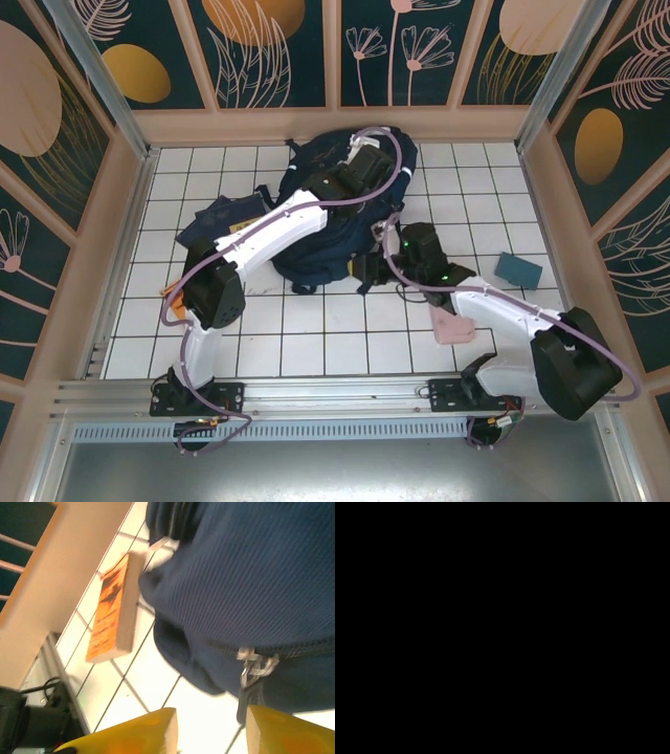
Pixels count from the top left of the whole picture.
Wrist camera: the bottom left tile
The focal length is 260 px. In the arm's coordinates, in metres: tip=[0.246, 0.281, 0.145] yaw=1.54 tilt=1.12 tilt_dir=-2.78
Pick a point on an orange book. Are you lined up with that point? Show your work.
Orange book: at (110, 614)
Spot straight below the gripper: (331, 743)
Gap right in the image ≈ -0.283 m
Gap up in the image ≈ 0.206 m
Image right, in the arm's axes = (cos(yaw), sin(yaw)) = (cos(1.54), sin(1.54)) = (0.031, 1.000)
Image up, in the arm's axes = (-sin(yaw), cos(yaw)) = (-1.000, 0.031)
Move = gap right × image right + gap up × image up = -0.283 × (0.031, 1.000) + 0.206 × (-1.000, 0.031) = (-0.215, -0.277) m
New position = tip + move = (0.246, 0.281) + (-0.215, -0.277) = (0.031, 0.004) m
Length of the move = √((-0.215)² + (-0.277)²) = 0.351 m
Lined up (within 0.02 m)? 0.351 ≥ 0.02, so no
